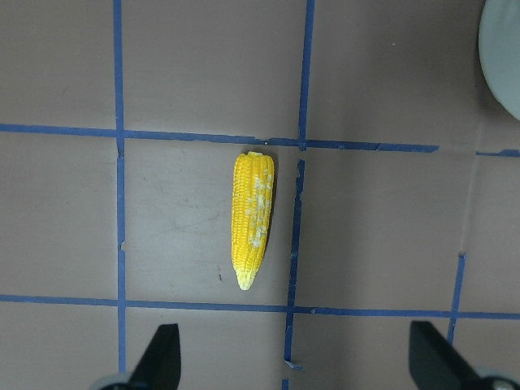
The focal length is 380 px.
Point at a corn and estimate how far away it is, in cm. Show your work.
Pixel: (253, 176)
Edges: (245, 289), (255, 152)
Span in the image = √((255 − 245)² + (289 − 152)²) = 137 px
Actual span ≈ 18.2 cm
Depth = focal length × actual span / span in the image = 380 × 18.2 / 137 = 50.5 cm
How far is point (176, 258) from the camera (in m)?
0.526
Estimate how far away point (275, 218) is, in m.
0.520
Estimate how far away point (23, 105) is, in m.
0.483
